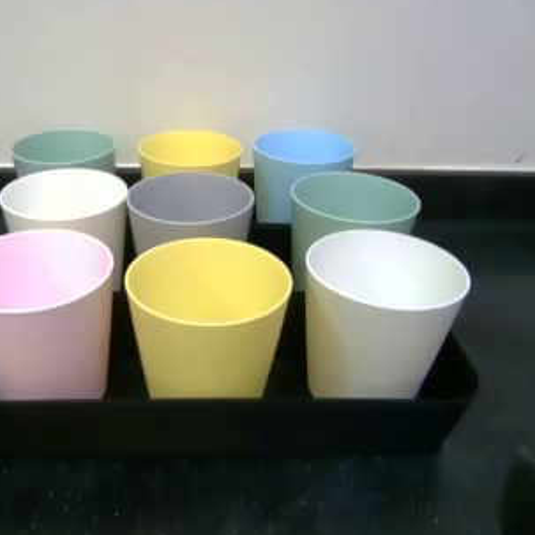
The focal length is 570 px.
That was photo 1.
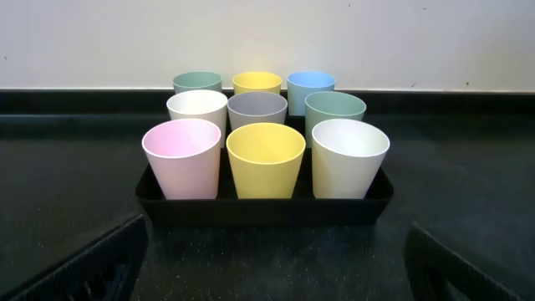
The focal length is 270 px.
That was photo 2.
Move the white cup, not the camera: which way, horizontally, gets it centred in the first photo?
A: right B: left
B
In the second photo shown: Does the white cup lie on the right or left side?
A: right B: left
A
